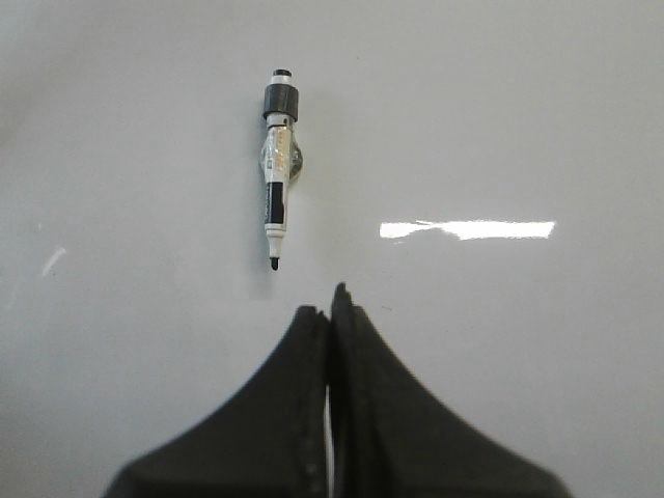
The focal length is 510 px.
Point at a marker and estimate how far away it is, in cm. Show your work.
Pixel: (278, 171)
Edges: (282, 70), (282, 241)
Size in the image = 241 - 70 = 171 px
Physical size ≈ 11.8 cm
Depth = focal length * physical size / size in the image = 510 * 11.8 / 171 = 35.2 cm
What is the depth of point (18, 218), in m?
0.368
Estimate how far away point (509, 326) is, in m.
0.354
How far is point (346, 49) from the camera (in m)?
0.383
